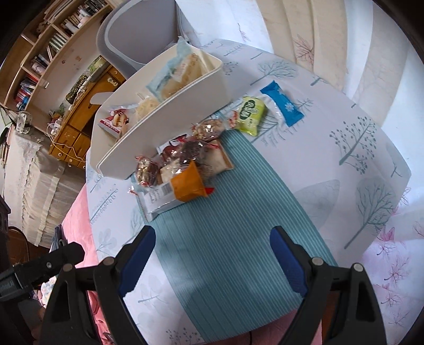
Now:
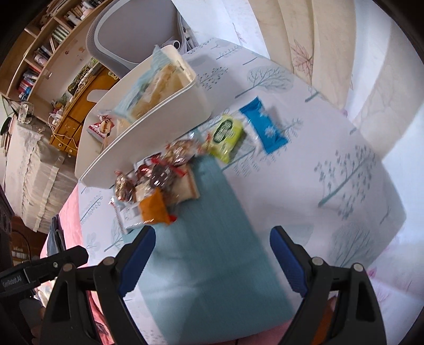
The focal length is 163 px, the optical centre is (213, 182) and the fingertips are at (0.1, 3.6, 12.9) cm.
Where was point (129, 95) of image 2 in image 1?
[157, 78]
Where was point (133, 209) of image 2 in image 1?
[163, 187]
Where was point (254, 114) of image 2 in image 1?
[274, 93]
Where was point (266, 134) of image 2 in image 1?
[287, 109]
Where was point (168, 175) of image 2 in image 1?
[201, 148]
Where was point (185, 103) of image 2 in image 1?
[212, 84]
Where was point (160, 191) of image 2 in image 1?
[195, 164]
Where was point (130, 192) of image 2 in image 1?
[154, 174]
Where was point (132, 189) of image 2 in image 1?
[157, 171]
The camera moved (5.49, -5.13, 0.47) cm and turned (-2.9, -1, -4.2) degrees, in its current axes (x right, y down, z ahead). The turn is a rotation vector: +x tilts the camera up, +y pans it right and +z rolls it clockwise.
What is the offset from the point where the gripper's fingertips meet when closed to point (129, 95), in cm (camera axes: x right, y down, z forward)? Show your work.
Match in image 1: (157, 78)
Lens distortion: too large to triangulate
Depth by eye ≈ 18.4 cm
Right of the camera ≈ -11.7 cm
Down from the camera ≈ -12.2 cm
Offset = (right, down, depth) - fingertips = (-11.7, -12.2, 18.4) - (0.1, 3.6, 12.9) = (-11.8, -15.8, 5.5) cm
Between the fingers? no
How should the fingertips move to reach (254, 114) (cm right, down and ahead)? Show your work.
Match in image 1: (274, 93)
Lens distortion: too large to triangulate
Depth by eye ≈ 20.2 cm
Right of the camera ≈ 5.5 cm
Down from the camera ≈ -9.2 cm
Offset = (right, down, depth) - fingertips = (5.5, -9.2, 20.2) - (0.1, 3.6, 12.9) = (5.4, -12.8, 7.3) cm
Between the fingers? no
